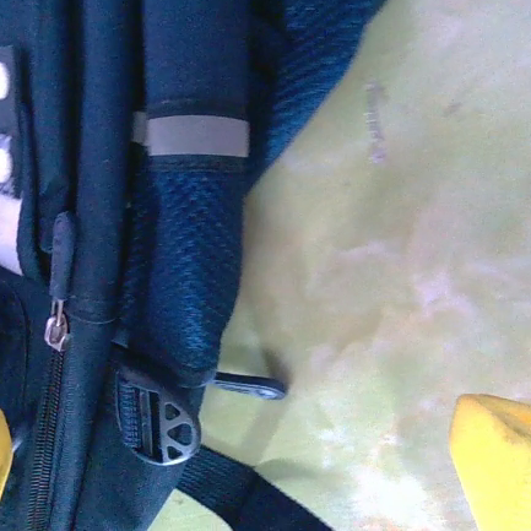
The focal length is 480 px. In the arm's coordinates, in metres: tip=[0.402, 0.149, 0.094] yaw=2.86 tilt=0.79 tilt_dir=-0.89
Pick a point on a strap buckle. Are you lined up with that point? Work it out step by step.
Strap buckle: at (158, 421)
Where the gripper would land if it went straight down: (381, 344)
Error right in the image ~ -0.053 m
Error up in the image ~ -0.022 m
Image right, in the arm's axes = (cos(yaw), sin(yaw)) = (cos(2.86), sin(2.86)) = (-0.961, 0.278)
Image up, in the arm's axes = (-sin(yaw), cos(yaw)) = (-0.278, -0.961)
Move = error right * image right + error up * image up = -0.053 * (-0.961, 0.278) + (-0.022) * (-0.278, -0.961) = (0.057, 0.006) m
Target = tip + move = (0.402, 0.149) + (0.057, 0.006) = (0.459, 0.155) m
Distance to move = sqrt(0.057**2 + 0.006**2) = 0.057 m
Lined up (within 0.02 m)? 0.057 >= 0.02, so no
